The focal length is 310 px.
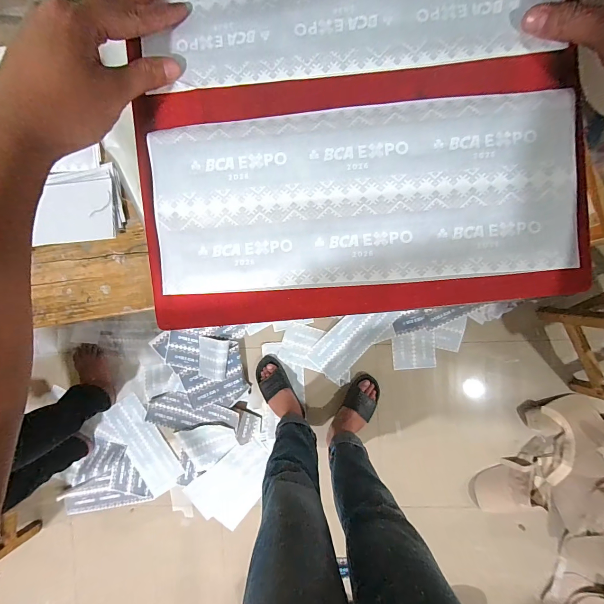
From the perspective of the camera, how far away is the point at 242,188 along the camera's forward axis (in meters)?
0.28

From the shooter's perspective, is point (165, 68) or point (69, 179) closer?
point (165, 68)

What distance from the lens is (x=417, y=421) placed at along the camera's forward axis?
1.14 m

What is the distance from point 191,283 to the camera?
28.1 centimetres

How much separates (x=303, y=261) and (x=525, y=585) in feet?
4.88

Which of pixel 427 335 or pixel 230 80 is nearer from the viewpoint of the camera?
pixel 230 80

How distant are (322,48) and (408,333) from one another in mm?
964

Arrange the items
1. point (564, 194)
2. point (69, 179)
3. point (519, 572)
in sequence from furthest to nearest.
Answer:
point (519, 572) → point (69, 179) → point (564, 194)

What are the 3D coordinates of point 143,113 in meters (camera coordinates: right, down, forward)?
(-0.141, -0.169, 0.280)

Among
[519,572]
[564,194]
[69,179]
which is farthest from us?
[519,572]

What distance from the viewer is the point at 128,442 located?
118.3cm

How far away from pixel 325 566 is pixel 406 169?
25.50 inches

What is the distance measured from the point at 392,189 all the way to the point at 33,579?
6.485 feet

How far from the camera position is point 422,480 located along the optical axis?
43.13 inches

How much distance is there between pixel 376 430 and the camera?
1117 mm

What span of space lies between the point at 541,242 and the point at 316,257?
0.616 ft

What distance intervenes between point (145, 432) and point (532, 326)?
57.48 inches

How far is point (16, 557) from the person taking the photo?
121.4 centimetres

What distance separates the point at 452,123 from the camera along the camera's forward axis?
0.862 ft

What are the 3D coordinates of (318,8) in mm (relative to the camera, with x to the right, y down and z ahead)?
(14, -250, 267)

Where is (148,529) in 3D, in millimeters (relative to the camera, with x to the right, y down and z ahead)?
(-770, 1137, 1567)

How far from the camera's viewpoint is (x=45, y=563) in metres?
1.30

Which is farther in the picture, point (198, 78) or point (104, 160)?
point (104, 160)
